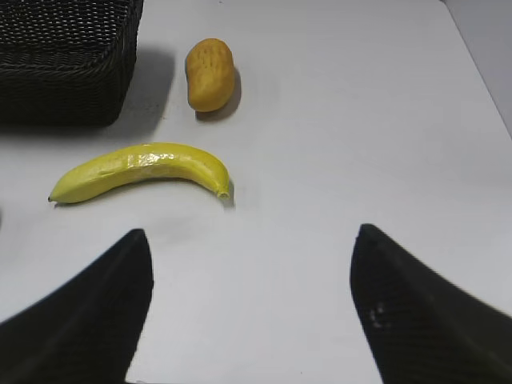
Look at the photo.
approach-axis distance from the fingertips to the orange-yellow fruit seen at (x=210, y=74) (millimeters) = 388
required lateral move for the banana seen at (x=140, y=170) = left
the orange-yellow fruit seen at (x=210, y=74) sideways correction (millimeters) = left by 45
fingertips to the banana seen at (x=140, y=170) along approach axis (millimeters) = 283
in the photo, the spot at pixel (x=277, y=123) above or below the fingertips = above
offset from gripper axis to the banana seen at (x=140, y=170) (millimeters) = left by 114, then down by 91
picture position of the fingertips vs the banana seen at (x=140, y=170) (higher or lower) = lower
